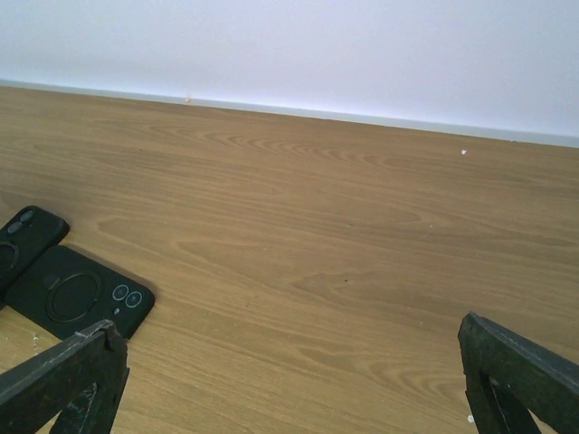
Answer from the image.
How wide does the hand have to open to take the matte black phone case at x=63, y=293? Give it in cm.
7.6 cm
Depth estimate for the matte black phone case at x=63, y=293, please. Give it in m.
0.346 m
